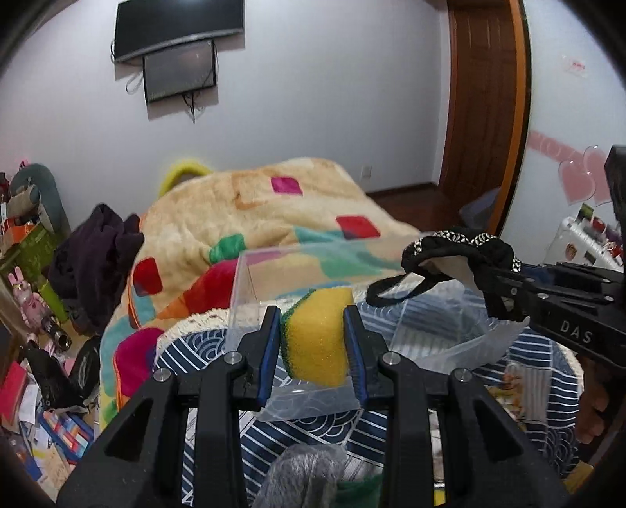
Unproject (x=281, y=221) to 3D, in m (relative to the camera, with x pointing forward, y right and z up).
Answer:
(0.541, -0.073, 0.070)

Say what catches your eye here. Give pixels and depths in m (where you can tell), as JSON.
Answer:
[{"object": "beige blanket", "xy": [250, 203], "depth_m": 0.604}, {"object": "clear plastic bin", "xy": [250, 281]}, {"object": "yellow sponge", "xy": [317, 336], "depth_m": 0.104}]

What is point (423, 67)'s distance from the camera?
1.399 metres

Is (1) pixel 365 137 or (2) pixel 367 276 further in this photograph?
(1) pixel 365 137

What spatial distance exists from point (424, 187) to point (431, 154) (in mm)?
355

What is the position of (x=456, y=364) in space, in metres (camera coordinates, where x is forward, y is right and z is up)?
(0.155, 0.117, -0.091)

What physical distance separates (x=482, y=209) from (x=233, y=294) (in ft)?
5.847

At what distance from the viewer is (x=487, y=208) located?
4.443 ft

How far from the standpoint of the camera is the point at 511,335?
0.496 feet

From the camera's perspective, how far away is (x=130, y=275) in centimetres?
46.1

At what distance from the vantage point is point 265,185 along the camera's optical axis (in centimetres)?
66.2

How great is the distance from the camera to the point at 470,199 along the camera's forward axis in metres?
1.785

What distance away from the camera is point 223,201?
1.997 feet

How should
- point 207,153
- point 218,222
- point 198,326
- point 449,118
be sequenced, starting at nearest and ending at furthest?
point 198,326 < point 218,222 < point 207,153 < point 449,118

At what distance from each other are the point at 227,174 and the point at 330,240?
41.7cm

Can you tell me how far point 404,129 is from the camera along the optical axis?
5.547ft

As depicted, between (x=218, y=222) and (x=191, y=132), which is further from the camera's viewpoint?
(x=191, y=132)

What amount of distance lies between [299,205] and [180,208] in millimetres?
334
